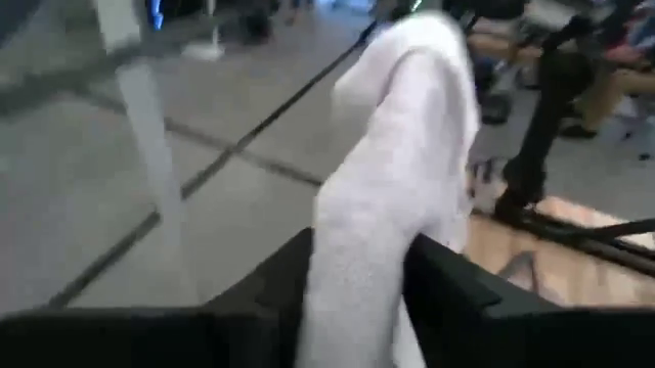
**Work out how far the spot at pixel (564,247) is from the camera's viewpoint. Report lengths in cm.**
77.3 cm.

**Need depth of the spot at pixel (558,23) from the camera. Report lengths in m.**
0.491 m.

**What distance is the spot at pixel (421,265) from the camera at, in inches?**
3.3 in.

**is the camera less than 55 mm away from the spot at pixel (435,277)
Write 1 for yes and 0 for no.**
0

